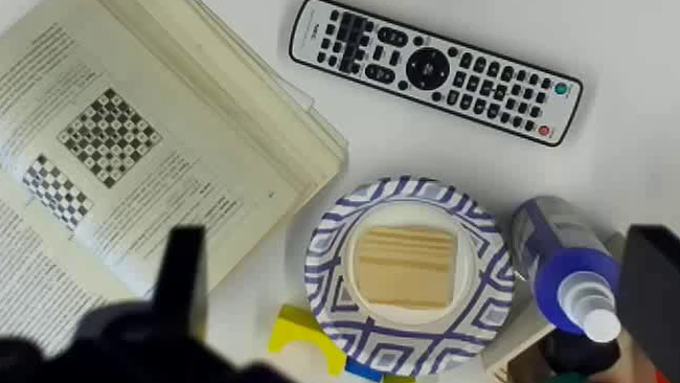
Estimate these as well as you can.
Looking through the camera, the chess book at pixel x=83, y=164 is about 537 millimeters away.
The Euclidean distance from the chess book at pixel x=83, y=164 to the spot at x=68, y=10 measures 116 millimeters.
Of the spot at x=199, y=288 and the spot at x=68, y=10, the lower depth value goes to the spot at x=199, y=288.
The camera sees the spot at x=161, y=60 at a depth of 564 millimeters.
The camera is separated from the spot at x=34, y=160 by 532 millimeters.
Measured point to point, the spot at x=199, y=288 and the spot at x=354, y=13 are 444 millimeters apart.
